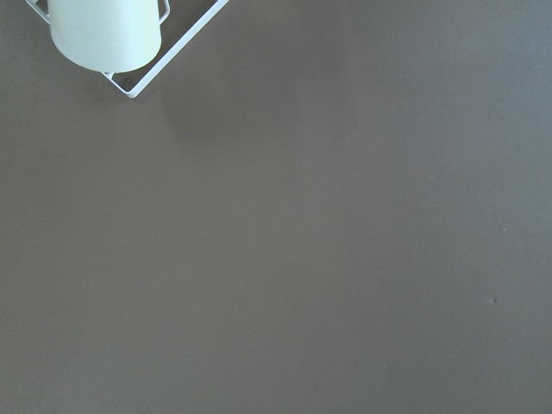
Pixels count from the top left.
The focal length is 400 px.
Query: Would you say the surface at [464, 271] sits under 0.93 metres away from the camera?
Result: Yes.
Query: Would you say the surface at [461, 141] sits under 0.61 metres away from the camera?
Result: Yes.
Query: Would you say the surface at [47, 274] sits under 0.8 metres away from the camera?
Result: Yes.
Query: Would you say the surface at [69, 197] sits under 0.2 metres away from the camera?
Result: No.
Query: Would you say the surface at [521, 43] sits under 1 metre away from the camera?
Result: Yes.
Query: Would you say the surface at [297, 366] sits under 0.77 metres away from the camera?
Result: Yes.
